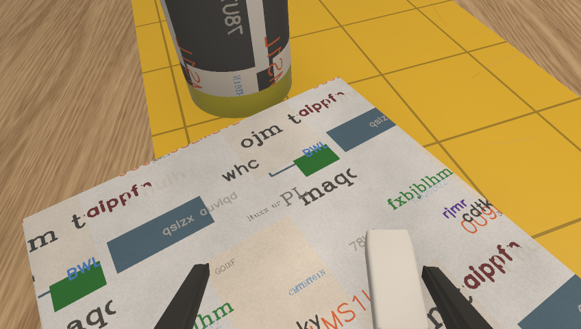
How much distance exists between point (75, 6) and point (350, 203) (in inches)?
10.90

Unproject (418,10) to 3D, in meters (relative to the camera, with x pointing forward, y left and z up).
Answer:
(0.266, -0.091, 0.108)

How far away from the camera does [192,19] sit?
0.162 metres

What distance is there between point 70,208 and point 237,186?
0.071 metres

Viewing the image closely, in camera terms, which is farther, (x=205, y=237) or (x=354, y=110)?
(x=354, y=110)

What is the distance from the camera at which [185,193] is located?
16.2 cm

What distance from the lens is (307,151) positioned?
174mm

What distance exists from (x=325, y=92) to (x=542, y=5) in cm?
18.5

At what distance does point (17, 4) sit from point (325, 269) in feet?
1.083

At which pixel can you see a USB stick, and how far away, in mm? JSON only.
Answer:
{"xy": [394, 281], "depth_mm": 124}

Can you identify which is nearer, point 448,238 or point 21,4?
point 448,238

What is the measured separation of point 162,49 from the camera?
0.821ft

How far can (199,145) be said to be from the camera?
0.179 m

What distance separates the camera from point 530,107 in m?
0.199

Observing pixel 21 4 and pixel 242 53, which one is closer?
pixel 242 53

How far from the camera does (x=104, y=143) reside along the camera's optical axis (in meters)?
0.198

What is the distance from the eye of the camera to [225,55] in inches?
6.84

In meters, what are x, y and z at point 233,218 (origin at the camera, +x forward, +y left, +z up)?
(0.152, 0.023, -0.022)
